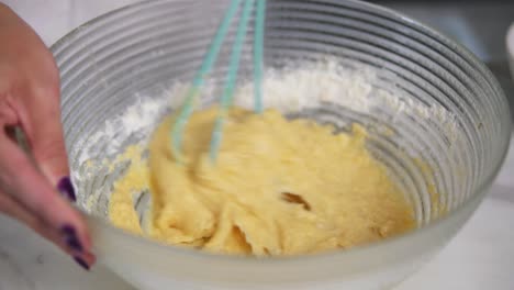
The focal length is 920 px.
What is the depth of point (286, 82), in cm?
57.6
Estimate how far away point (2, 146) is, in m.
0.392
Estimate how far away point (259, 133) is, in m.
0.525
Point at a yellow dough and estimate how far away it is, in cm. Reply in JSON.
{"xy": [264, 189], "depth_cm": 51.1}
